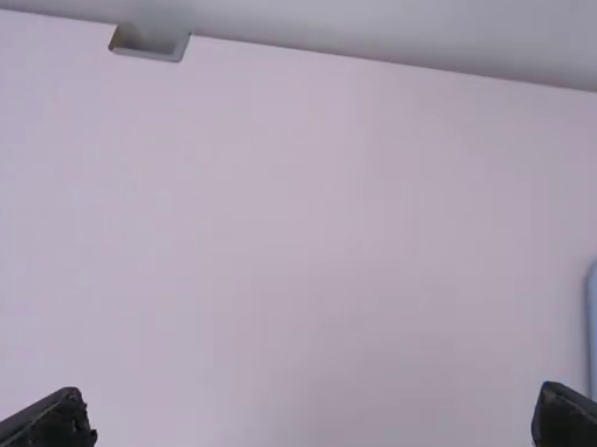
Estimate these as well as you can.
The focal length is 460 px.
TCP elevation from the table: 7.8 inches
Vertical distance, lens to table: 11.8 inches
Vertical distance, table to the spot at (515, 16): 1.6 inches
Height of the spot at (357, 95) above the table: 0.0 inches
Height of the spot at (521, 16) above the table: 1.6 inches
